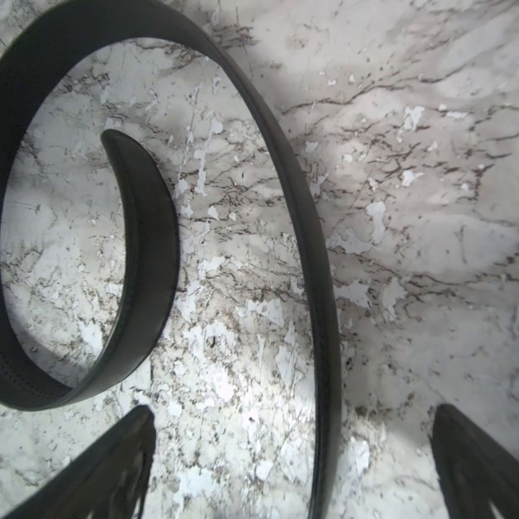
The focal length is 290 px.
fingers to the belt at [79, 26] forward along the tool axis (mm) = 185
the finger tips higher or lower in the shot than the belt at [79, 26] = lower
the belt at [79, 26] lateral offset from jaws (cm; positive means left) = +15
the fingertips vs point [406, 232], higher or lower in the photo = lower
